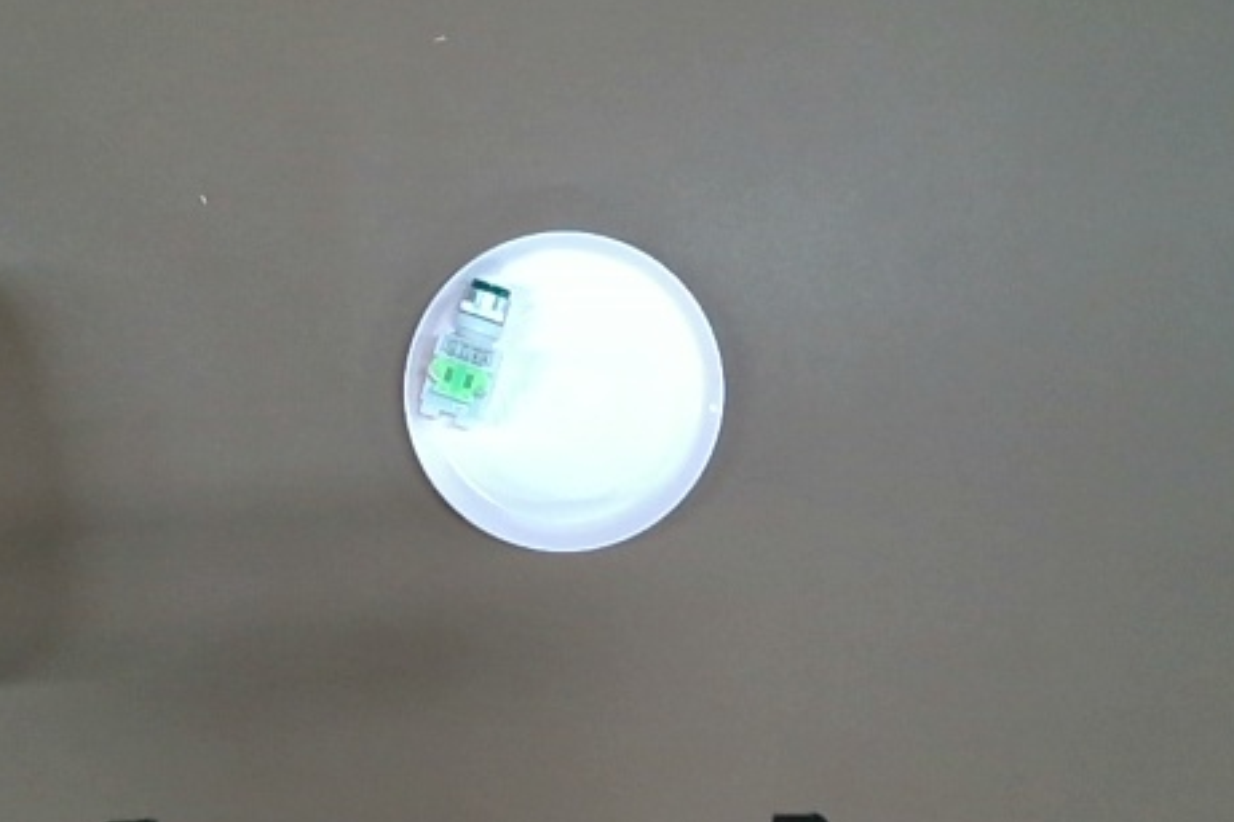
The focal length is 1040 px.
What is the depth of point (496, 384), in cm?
61.2
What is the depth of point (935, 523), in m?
0.616
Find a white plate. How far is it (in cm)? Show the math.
Pixel: (592, 440)
Edges: (405, 392), (724, 392)
Span in the image = 724 - 405 = 319 px
True span ≈ 18.5 cm
Distance from the camera = focal length · true span / span in the image = 1040 · 18.5 / 319 = 60.3 cm
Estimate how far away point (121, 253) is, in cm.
61.3
